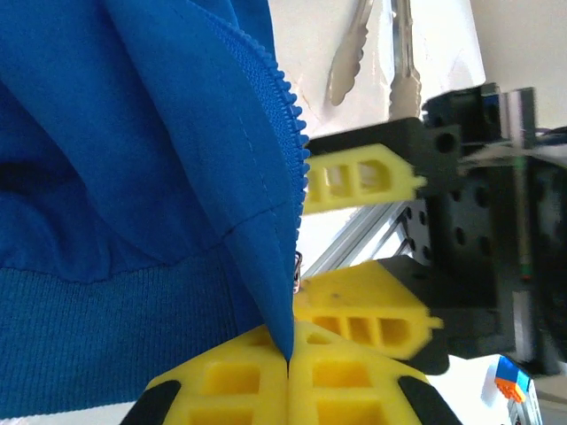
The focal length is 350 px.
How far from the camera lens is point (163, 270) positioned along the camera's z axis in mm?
124

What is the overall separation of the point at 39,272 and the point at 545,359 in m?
0.173

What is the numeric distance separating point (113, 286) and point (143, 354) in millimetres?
27

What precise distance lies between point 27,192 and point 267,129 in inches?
3.96

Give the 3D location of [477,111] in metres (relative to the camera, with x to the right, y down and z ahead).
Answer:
(0.067, -0.035, 0.118)

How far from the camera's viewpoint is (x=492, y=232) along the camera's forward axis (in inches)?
4.20

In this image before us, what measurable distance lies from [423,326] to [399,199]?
4.3cm

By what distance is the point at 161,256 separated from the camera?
122 mm

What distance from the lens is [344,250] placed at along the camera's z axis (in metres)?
0.331

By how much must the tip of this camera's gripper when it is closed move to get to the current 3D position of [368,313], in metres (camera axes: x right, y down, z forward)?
(0.028, 0.000, 0.026)

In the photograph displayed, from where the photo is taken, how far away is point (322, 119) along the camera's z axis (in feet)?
1.019

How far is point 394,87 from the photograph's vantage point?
1.236 ft

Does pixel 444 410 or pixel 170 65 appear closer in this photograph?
pixel 444 410

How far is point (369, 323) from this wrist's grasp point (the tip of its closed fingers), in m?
0.039

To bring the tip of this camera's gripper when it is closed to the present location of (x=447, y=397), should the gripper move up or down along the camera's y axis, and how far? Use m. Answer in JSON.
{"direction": "down", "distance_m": 0.218}

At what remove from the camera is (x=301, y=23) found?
0.293 meters

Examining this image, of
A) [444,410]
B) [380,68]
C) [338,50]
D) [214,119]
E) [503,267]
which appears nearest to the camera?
[444,410]

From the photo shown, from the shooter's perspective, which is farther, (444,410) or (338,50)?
(338,50)

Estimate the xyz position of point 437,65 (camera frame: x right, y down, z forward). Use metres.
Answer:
(0.203, -0.195, 0.458)

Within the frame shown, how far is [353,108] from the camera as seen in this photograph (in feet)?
1.115

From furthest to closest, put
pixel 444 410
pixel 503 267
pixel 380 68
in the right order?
1. pixel 380 68
2. pixel 503 267
3. pixel 444 410

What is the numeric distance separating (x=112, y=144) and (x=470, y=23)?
2.022ft

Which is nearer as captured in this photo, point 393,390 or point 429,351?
point 393,390

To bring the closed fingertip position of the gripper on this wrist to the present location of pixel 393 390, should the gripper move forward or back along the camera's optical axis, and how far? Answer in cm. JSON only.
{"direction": "back", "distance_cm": 3.3}

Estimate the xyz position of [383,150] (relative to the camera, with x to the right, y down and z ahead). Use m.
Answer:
(0.031, -0.019, 0.107)

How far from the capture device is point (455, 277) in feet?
0.438
